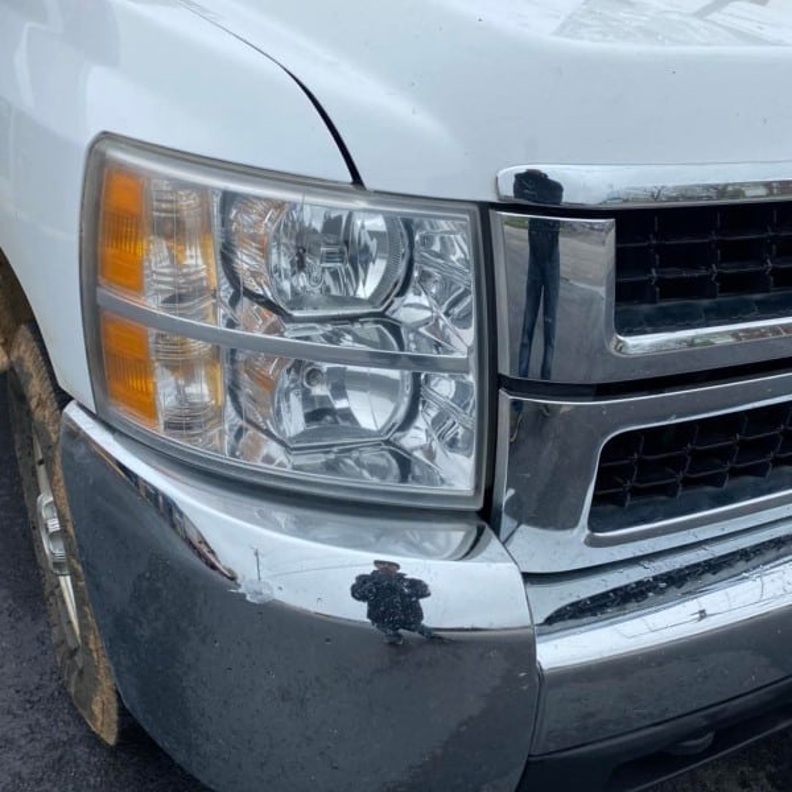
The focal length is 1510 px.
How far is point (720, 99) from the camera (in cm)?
163.9
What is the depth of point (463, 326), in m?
1.633
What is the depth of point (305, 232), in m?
1.616
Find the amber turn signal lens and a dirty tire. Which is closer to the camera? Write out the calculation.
Amber turn signal lens: pixel (123, 230), depth: about 164.0 cm
Dirty tire: pixel (87, 648), depth: about 208.9 cm
Depths: 164.0 < 208.9
Answer: amber turn signal lens
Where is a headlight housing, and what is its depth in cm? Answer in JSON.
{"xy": [285, 324], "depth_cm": 163.1}
